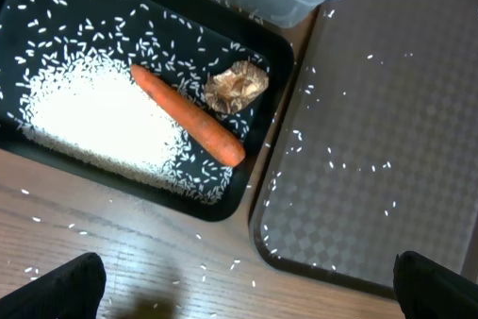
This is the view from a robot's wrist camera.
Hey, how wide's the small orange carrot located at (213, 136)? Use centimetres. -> 2.3
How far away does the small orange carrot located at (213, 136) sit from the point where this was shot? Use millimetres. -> 288
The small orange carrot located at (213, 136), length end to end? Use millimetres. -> 133
